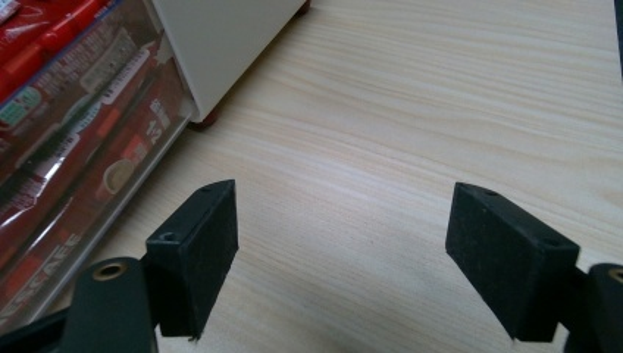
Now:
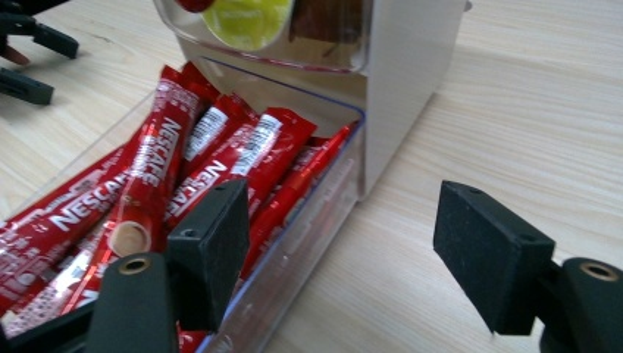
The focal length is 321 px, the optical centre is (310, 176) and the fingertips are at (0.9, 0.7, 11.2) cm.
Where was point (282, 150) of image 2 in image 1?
[21, 30]
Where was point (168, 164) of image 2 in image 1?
out of view
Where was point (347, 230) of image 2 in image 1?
[185, 158]
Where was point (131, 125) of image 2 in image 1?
out of view
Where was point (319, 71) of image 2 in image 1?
out of view
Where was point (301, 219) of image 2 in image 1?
[48, 123]
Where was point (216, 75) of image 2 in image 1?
out of view
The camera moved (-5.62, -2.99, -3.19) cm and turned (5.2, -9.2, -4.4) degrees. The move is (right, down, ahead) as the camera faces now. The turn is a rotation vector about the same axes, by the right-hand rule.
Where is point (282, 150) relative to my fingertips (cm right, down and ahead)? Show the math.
Match in image 1: (21, 30)
Lens distortion: small
With the camera's turn undone = (21, 30) rotated by (-5.2, 9.2, 4.4) degrees = (120, 61)
Disparity in x = 120 - 282 = -162 px
Pixels from centre = 120 - 310 = -190 px
Depth = (focal length × move right - pixels from centre × move ahead) / disparity = (321 × (-5.62) - (-190) × (-3.19)) / (-162) = (-1804.02 - 606.1) / (-162) = -2410.12 / (-162) = 14.9 cm
Right of the camera = (x - centre x) × depth / focal length = (282 - 310) × 14.9 / 321 = -1.3 cm
Down from the camera = (y - centre y) × depth / focal length = (150 - 176) × 14.9 / 321 = -1.2 cm
From the fingertips = (right, down, depth) - fingertips = (-1.3, -1.2, 14.9) - (0.9, 0.7, 11.2) = (-2.2, -1.9, 3.7) cm
Between the fingers? no
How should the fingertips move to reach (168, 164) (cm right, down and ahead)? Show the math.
Match in image 1: out of view, so can't triangulate
Estimated depth ≈ 14.2 cm
Right of the camera = (x - centre x) × depth / focal length = (168 - 310) × 14.2 / 321 = -6.3 cm
Down from the camera = (y - centre y) × depth / focal length = (164 - 176) × 14.2 / 321 = -0.5 cm
From the fingertips = (right, down, depth) - fingertips = (-6.3, -0.5, 14.2) - (0.9, 0.7, 11.2) = (-7.2, -1.2, 3.0) cm
Between the fingers? no
